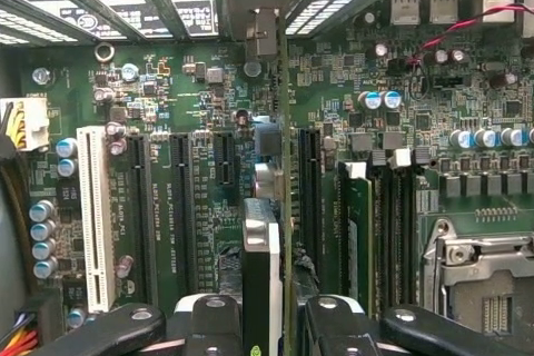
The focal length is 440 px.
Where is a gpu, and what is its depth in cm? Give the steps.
Position in the image: (263, 305)
Endpoints: (243, 293), (281, 293)
Apparent size = 281 - 243 = 38 px
Physical size ≈ 1.1 cm
Depth = focal length · physical size / apparent size = 440 · 1.1 / 38 = 12.7 cm
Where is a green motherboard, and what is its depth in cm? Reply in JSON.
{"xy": [465, 85], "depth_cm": 21.4}
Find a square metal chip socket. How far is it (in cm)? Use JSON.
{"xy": [493, 284], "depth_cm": 21.9}
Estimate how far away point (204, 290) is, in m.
0.216
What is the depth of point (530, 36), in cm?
18.5
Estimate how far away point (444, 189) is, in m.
0.216
